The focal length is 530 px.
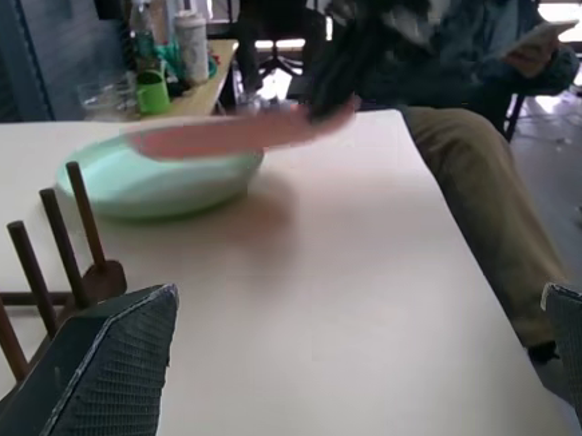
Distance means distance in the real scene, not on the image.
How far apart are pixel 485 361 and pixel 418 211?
0.178 m

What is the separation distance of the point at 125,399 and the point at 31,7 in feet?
3.958

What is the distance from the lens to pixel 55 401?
0.061 meters

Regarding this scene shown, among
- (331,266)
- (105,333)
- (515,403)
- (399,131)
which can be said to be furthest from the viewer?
(399,131)

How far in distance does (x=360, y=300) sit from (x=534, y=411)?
0.129 m

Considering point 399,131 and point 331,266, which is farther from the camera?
point 399,131

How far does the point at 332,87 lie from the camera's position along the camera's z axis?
38.0 cm

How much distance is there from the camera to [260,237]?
0.431 meters

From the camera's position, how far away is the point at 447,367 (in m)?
0.296

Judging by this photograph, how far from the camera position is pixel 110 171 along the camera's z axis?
54.6 centimetres

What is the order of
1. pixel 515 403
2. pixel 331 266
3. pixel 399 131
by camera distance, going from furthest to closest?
pixel 399 131 > pixel 331 266 > pixel 515 403

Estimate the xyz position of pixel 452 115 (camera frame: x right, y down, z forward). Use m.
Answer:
(0.267, -0.168, 0.875)

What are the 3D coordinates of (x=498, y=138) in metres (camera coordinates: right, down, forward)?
(0.334, -0.128, 0.850)

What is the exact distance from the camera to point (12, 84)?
1.144 metres

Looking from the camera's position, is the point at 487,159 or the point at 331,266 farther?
the point at 487,159

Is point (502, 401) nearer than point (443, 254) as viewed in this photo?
Yes

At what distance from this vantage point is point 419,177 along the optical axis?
1.674 ft

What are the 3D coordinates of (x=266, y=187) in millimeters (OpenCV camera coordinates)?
(-22, -28, 507)

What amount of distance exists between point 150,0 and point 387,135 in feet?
3.096

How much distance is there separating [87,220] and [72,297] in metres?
0.057

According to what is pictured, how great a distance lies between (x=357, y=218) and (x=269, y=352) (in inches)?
6.77

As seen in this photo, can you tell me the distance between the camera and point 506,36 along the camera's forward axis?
1042 millimetres

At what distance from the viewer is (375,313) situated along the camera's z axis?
34.2 cm
